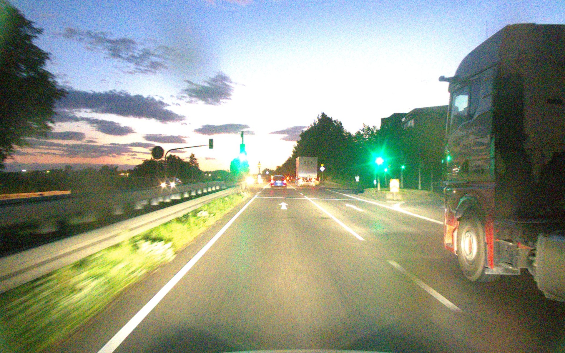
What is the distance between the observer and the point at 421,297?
19.9ft

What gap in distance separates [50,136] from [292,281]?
93.1 ft

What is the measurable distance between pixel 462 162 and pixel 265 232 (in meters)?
6.02

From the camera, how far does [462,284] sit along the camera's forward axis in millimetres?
6850

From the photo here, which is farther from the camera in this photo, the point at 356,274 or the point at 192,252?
the point at 192,252

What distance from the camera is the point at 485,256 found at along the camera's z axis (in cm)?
683

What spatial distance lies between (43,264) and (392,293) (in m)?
4.24

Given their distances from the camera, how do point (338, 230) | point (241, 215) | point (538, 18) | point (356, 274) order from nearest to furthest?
point (538, 18) < point (356, 274) < point (338, 230) < point (241, 215)

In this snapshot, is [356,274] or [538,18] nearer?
[538,18]

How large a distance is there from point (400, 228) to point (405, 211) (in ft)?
22.0

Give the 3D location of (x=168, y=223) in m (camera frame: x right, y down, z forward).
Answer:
(-2.74, 1.09, 10.96)

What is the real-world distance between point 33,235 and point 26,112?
1022 inches

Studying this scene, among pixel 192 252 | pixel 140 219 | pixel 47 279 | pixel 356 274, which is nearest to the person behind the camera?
pixel 47 279

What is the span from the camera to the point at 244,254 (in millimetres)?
9090

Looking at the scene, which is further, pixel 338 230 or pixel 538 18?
pixel 338 230

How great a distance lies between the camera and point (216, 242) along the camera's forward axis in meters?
10.6

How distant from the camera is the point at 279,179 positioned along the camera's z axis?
4877cm

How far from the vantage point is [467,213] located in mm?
7532

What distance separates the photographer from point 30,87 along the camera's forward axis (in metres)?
27.0

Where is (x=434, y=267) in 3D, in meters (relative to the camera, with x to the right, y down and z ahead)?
(2.52, 1.53, 8.14)

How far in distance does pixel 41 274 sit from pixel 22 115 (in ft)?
86.2

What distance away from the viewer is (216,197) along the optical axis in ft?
64.0

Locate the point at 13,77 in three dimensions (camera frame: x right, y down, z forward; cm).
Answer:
(-1433, -480, 2485)
